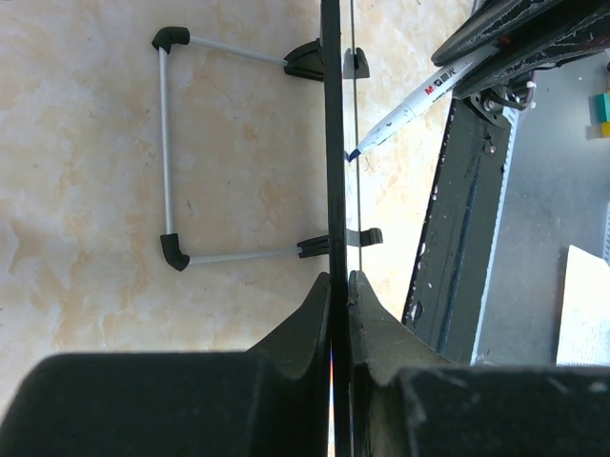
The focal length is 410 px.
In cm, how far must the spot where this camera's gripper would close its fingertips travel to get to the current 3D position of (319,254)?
18.4

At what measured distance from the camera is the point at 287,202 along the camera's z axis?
1.076ft

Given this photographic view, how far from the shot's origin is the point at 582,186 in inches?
25.65

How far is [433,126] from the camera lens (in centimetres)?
43.7

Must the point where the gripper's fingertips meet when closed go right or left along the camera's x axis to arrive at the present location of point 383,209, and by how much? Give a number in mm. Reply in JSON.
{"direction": "right", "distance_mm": 62}

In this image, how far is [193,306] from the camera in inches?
11.15

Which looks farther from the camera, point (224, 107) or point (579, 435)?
point (224, 107)

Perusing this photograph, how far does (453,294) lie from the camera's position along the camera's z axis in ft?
1.446

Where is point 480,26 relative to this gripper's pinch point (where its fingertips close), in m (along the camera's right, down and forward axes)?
(0.055, -0.098, 0.005)

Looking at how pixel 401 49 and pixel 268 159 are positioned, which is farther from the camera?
pixel 401 49

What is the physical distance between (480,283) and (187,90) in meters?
0.375

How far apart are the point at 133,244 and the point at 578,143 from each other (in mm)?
700

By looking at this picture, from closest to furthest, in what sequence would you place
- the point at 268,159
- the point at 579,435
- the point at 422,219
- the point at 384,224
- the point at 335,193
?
1. the point at 579,435
2. the point at 335,193
3. the point at 268,159
4. the point at 384,224
5. the point at 422,219

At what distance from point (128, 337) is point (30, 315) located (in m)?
0.052

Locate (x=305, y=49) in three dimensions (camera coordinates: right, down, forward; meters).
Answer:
(0.001, -0.146, 0.337)

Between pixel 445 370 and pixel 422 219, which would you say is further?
pixel 422 219

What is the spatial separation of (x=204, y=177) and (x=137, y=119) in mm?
54

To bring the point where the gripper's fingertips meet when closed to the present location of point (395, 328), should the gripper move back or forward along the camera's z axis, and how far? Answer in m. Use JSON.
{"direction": "back", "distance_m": 0.057}

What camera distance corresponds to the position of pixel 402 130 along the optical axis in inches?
16.07

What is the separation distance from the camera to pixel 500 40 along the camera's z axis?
155 millimetres

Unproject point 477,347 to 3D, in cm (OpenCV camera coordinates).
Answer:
(20.0, 13.9, 46.0)

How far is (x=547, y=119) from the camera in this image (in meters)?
0.588

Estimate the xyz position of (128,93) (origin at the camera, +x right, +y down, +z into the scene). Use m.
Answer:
(-0.109, -0.084, 0.266)

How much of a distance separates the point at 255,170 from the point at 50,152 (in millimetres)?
127

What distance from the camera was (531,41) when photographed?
0.482 ft

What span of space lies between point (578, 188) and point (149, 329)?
0.677 meters

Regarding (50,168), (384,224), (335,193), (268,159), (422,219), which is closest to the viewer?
(335,193)
